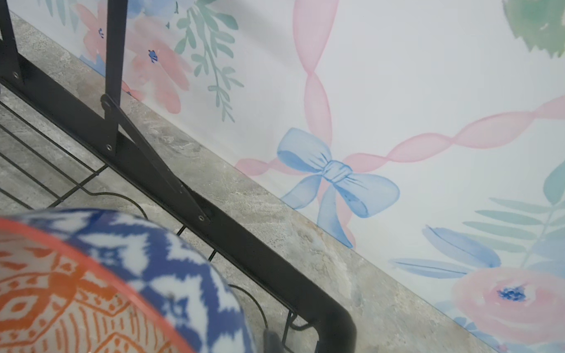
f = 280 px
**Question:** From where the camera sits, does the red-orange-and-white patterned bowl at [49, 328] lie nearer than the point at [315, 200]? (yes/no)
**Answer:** yes

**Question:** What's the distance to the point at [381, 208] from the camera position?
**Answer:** 338 mm

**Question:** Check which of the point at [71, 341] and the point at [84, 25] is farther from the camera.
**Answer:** the point at [84, 25]

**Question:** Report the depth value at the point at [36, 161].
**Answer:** 228 mm

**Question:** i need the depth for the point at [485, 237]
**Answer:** 321 mm

